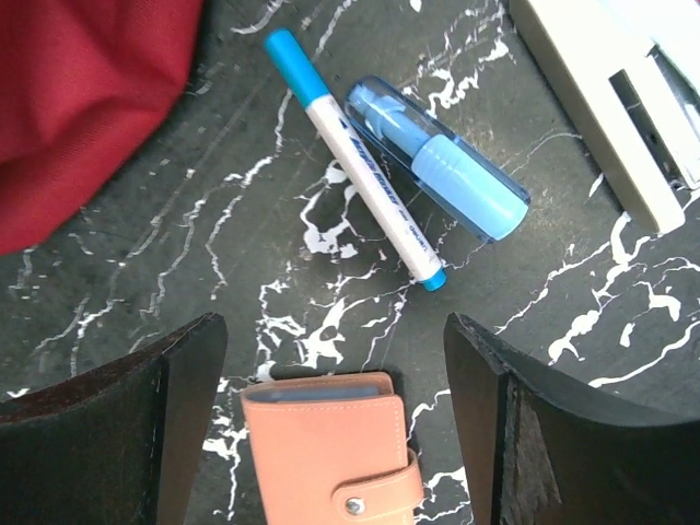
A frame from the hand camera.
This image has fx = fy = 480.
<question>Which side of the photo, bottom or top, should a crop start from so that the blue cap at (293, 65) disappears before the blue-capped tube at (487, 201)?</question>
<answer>Top.</answer>
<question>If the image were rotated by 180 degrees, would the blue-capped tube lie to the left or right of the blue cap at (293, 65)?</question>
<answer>Left.</answer>
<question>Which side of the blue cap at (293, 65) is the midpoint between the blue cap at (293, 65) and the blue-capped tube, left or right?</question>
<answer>Right.</answer>
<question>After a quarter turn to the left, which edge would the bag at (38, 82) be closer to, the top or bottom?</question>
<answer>Bottom.</answer>
